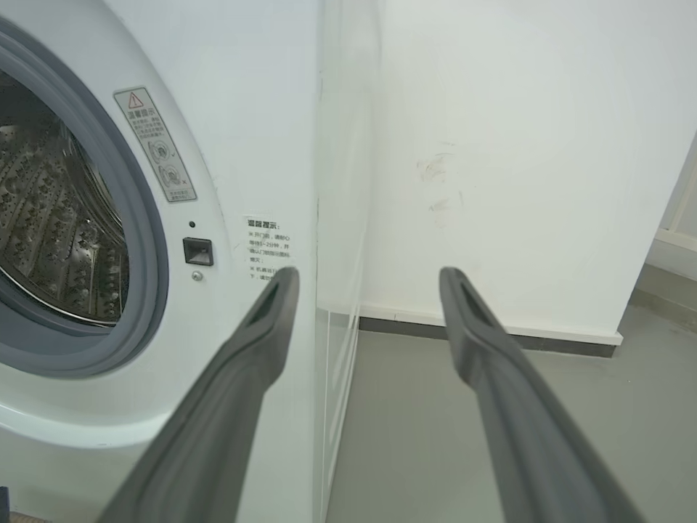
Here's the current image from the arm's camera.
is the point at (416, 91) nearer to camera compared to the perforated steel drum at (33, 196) no
